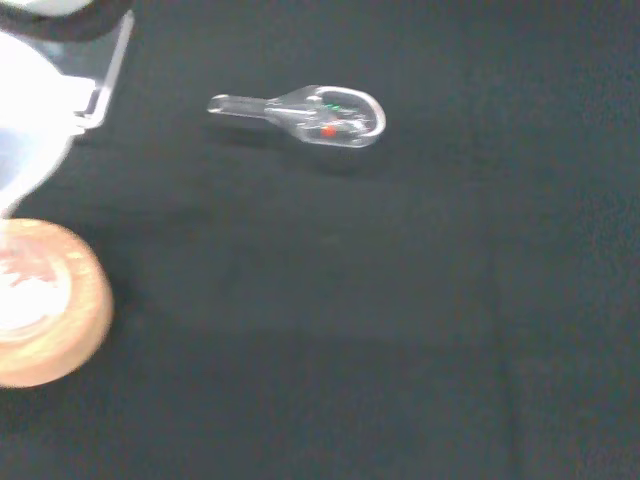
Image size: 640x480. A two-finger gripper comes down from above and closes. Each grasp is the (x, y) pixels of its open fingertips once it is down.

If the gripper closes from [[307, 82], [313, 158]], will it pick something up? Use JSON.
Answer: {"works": true}

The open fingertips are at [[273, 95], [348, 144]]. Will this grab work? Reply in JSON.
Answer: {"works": false, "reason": "slips"}

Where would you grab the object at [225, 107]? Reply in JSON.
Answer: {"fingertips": [[306, 160], [316, 79]]}

